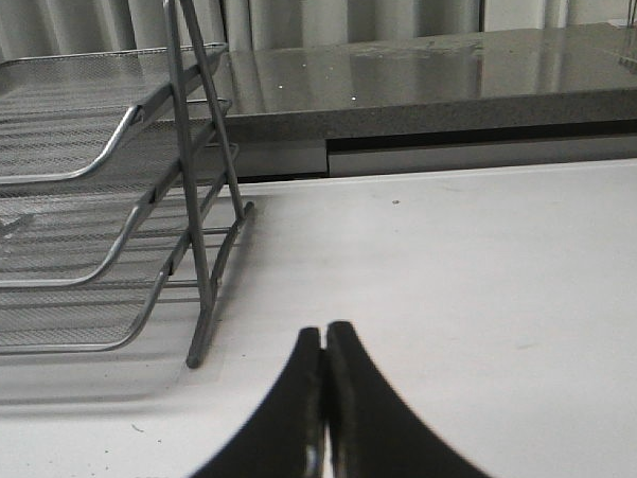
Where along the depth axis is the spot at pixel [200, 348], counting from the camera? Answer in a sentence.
It's about 40.3 centimeters away.
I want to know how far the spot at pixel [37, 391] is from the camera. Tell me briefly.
38.8 centimeters, roughly.
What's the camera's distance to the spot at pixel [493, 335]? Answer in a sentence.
I'd say 39.8 centimeters.
